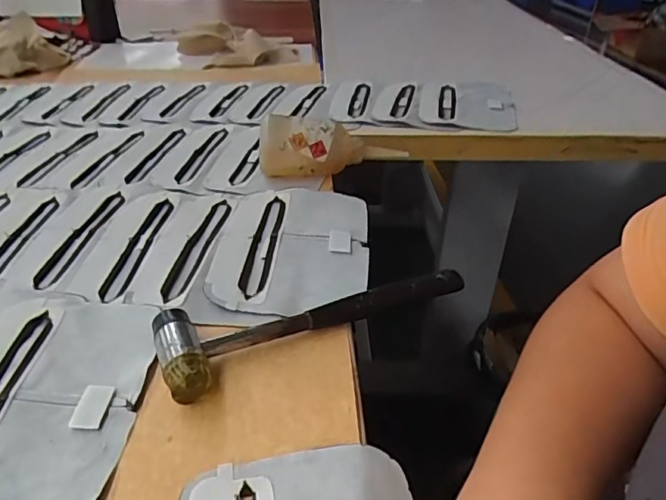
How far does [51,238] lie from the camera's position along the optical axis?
47.3cm

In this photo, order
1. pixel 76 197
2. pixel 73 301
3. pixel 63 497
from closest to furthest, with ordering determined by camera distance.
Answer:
pixel 63 497 < pixel 73 301 < pixel 76 197

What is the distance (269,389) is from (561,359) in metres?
0.175

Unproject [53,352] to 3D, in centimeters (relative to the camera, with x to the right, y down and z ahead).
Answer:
(-19.3, 7.1, 35.4)

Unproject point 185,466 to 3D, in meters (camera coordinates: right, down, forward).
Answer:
(-0.083, 0.122, 0.295)

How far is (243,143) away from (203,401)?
16.25 inches

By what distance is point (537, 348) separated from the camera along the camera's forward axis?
335 millimetres

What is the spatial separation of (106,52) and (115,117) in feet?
1.338

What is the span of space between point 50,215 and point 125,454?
0.309 metres

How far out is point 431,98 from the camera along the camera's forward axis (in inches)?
30.82

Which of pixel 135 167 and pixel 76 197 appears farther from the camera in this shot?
pixel 135 167

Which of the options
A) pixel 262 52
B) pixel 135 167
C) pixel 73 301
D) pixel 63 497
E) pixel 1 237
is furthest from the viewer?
pixel 262 52

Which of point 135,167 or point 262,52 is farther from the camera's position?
point 262,52

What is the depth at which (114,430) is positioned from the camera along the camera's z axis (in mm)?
312

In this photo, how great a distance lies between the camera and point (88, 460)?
0.294 metres

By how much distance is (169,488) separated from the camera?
0.929 ft

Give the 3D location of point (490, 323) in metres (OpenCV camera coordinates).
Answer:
(0.321, 0.151, 1.121)

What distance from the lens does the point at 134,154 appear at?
0.633 metres

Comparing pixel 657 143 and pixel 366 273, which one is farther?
pixel 657 143

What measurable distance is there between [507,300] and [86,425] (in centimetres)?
95.0

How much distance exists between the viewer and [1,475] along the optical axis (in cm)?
28.1

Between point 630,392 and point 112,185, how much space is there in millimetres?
496

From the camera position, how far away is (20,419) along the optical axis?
0.311m
